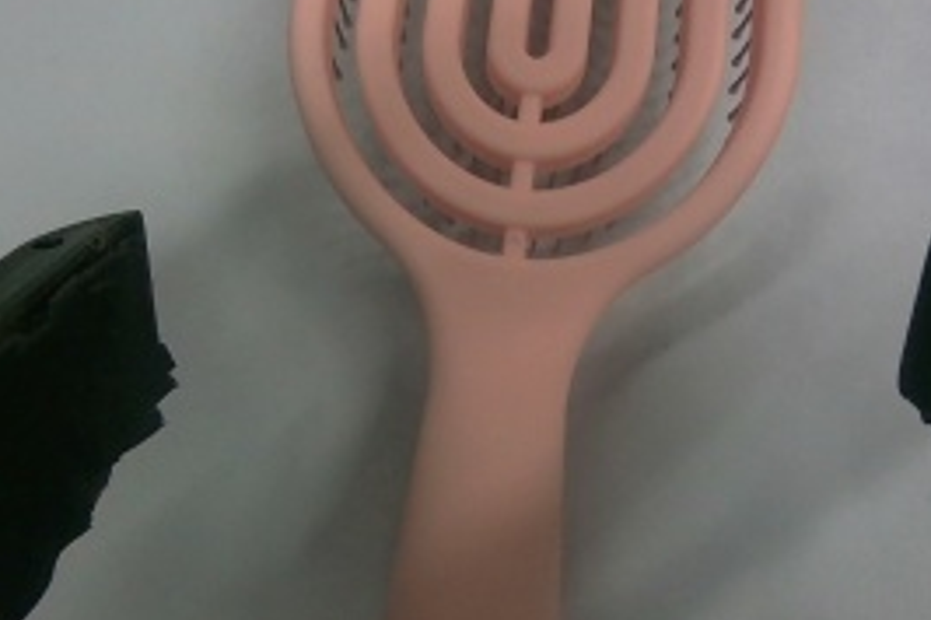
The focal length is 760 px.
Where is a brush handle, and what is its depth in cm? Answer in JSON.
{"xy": [477, 576], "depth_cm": 10.0}
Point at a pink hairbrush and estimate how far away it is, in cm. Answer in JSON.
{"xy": [565, 92], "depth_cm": 11.3}
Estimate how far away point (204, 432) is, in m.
0.13
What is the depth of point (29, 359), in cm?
6.6
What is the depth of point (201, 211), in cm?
14.3
